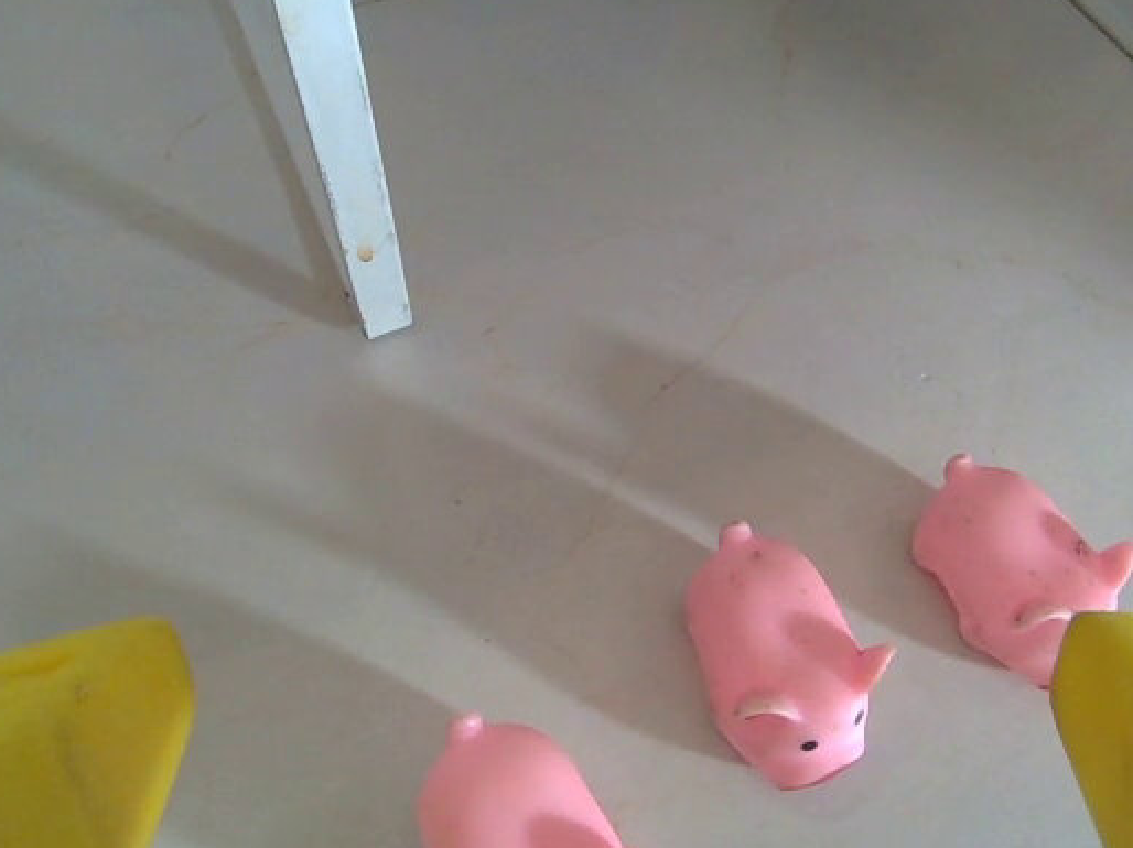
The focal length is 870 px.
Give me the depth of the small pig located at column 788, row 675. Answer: 158 mm.
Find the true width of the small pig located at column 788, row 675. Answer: 44 mm.
